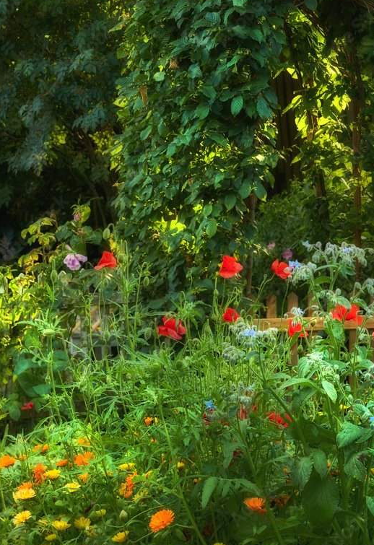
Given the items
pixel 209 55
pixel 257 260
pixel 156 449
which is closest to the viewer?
pixel 156 449

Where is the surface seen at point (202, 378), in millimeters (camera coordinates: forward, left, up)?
(2095, -52, -353)

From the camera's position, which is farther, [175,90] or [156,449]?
[175,90]

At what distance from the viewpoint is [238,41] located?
116 inches

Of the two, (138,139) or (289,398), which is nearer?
(289,398)

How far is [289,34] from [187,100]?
3.23 ft

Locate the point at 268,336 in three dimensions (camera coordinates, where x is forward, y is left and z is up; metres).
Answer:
(1.68, -0.22, -0.17)

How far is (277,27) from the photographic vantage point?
11.4 ft

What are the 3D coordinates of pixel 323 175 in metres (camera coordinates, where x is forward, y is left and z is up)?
(4.28, -0.93, 0.66)

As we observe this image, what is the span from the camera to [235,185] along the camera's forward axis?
307 centimetres

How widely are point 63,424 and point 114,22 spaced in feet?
19.2

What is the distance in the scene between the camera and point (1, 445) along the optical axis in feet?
7.18

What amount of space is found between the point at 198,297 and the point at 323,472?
190cm

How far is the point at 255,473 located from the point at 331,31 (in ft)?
8.66

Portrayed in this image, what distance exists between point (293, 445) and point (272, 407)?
13cm

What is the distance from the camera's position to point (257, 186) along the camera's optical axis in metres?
3.10

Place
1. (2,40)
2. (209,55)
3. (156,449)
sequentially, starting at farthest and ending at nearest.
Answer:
(2,40) > (209,55) > (156,449)

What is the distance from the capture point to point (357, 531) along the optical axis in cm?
152

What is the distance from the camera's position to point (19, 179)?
8.79m

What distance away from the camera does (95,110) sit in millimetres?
6830

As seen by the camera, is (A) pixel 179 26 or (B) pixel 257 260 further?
(B) pixel 257 260

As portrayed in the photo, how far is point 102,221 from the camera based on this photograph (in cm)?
913

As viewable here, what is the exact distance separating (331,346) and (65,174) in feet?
25.3
